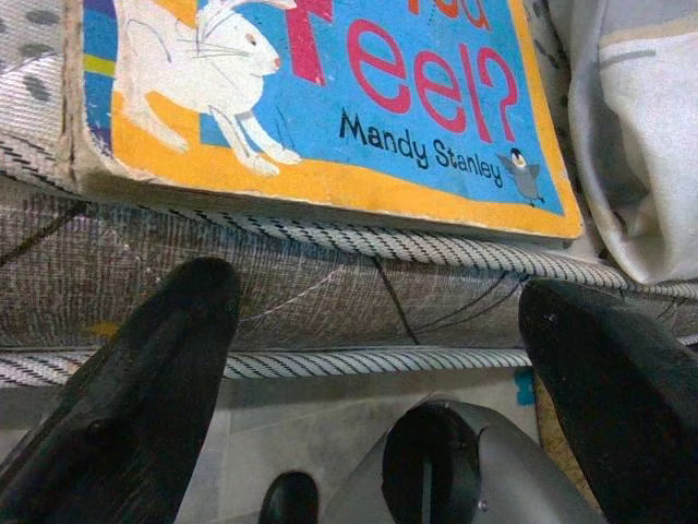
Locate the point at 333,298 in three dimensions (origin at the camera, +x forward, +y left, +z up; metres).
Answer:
(0.124, 0.006, -0.010)

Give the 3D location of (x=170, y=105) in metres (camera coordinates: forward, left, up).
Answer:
(0.080, 0.033, 0.028)

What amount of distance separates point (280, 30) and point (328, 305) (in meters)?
0.070

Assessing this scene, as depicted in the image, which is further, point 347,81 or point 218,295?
point 347,81

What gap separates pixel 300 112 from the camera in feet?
0.320

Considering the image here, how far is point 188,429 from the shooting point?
74 mm

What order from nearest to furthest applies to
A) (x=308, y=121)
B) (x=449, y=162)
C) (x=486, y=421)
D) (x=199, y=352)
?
(x=199, y=352) → (x=308, y=121) → (x=449, y=162) → (x=486, y=421)

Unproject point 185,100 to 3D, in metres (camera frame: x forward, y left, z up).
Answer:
(0.082, 0.031, 0.030)

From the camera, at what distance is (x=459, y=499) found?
25.8 cm

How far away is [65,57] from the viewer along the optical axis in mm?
75

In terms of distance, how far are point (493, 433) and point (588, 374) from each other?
23.2 centimetres

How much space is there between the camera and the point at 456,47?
0.474 ft

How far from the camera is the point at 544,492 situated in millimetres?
254

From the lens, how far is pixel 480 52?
15.3 cm

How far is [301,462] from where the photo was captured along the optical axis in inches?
23.17

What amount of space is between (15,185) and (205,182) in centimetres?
3.2

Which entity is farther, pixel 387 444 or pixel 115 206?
pixel 387 444

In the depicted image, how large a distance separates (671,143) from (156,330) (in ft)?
0.541

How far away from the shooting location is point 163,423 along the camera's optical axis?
65 mm

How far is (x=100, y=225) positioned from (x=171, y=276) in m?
0.016

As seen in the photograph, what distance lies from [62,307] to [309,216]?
0.056 metres

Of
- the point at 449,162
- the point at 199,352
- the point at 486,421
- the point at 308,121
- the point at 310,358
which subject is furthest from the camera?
the point at 486,421

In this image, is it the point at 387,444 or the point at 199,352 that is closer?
the point at 199,352
